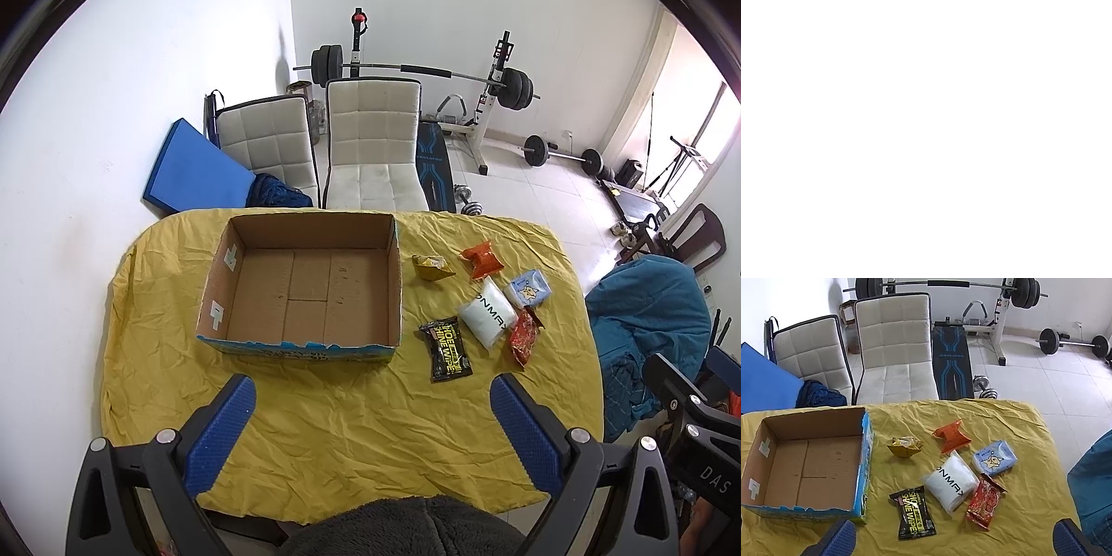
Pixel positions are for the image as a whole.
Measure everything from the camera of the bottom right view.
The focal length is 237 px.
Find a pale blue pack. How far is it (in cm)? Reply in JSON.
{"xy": [994, 457], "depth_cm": 57.2}
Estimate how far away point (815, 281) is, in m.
1.111
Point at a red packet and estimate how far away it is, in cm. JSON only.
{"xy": [984, 503], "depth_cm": 50.4}
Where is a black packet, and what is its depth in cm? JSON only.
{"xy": [915, 512], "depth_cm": 50.9}
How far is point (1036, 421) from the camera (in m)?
0.684
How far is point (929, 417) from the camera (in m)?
0.658
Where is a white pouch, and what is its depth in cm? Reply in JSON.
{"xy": [952, 484], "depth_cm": 51.3}
